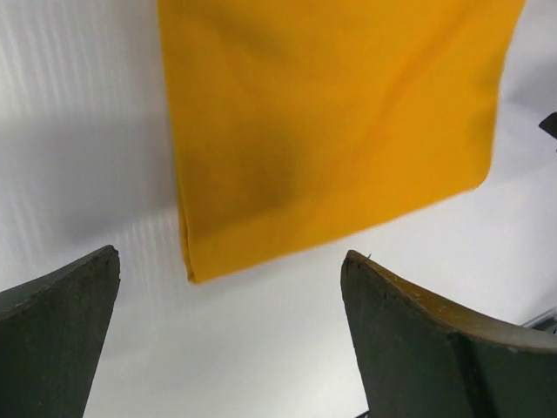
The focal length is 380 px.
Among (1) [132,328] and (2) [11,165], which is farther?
(1) [132,328]

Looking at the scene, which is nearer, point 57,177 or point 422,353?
point 422,353

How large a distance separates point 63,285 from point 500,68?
0.935 ft

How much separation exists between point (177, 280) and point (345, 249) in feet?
0.388

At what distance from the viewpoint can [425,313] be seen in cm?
8.7

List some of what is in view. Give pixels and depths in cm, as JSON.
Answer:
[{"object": "orange t-shirt", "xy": [330, 112], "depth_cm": 20.8}]

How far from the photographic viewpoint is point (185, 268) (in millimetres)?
196

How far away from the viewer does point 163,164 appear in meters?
0.171

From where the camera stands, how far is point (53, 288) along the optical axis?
9.3cm

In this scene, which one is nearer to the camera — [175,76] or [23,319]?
[23,319]

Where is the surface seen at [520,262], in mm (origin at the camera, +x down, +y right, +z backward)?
(58, 259, -424)

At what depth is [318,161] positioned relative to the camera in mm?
215

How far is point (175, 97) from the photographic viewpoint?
0.160 m

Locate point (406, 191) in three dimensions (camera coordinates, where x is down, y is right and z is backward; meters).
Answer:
(-0.012, 0.086, -0.262)

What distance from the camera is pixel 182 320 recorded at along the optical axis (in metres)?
0.207

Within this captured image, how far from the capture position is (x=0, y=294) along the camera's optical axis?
3.48 inches

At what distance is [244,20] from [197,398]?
0.219m

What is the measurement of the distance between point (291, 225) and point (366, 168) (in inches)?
2.37
